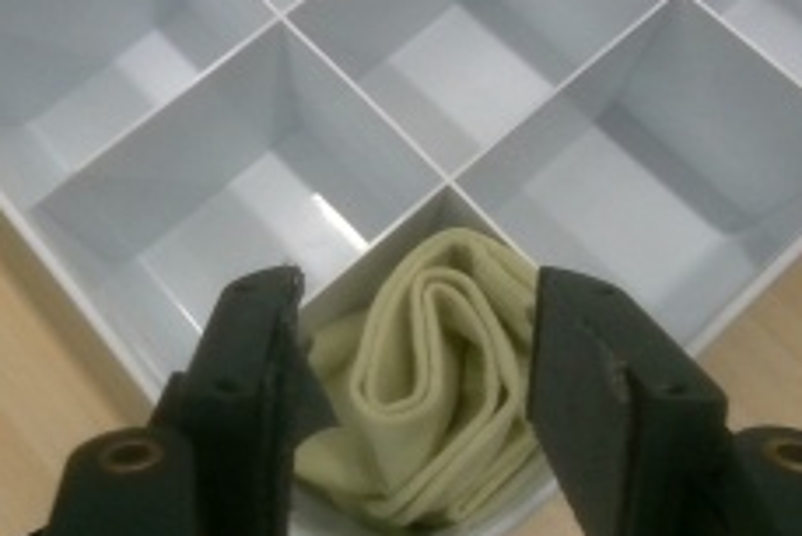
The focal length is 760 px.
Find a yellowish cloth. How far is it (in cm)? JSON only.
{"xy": [422, 359], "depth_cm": 15.9}
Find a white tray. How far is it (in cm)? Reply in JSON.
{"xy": [257, 61], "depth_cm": 20.1}
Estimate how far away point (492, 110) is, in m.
0.244
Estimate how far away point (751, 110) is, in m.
0.202
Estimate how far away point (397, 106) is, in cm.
24.7
